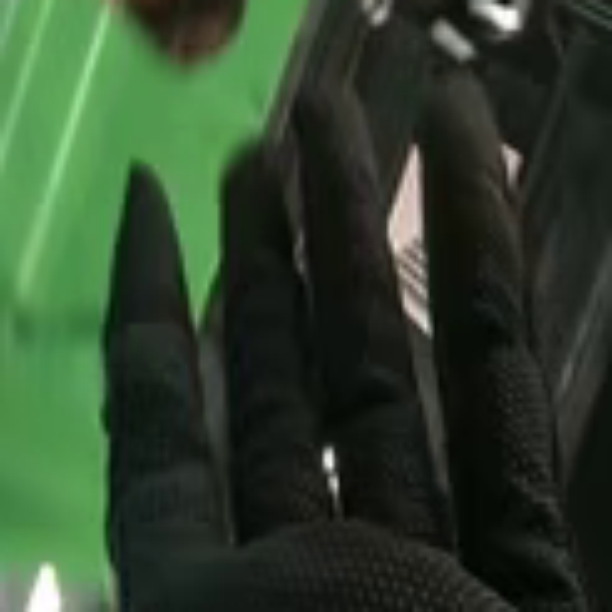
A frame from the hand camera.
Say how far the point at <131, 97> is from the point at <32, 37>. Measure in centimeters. ~19 cm
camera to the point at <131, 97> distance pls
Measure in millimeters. The point at <131, 97> sits about 1164 mm away.
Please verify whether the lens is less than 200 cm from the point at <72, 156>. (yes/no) Yes.
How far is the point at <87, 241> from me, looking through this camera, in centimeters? The depth is 121 cm.
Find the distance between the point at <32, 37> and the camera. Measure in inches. Close to 42 in.
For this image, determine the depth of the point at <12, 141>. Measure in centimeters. 112 cm.
